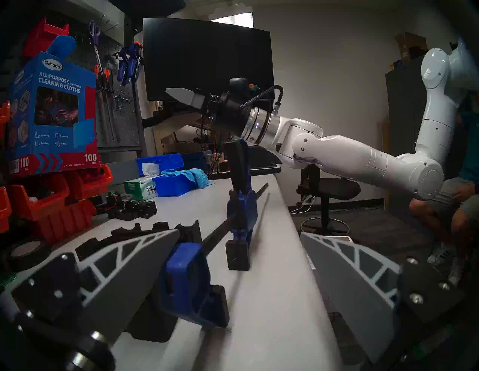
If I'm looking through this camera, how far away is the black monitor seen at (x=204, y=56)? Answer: Approximately 72.0 cm.
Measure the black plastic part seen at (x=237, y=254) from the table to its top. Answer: Approximately 3.6 cm.
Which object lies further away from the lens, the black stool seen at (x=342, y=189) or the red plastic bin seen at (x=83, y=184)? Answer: The black stool.
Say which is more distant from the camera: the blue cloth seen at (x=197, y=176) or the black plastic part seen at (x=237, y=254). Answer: The blue cloth.
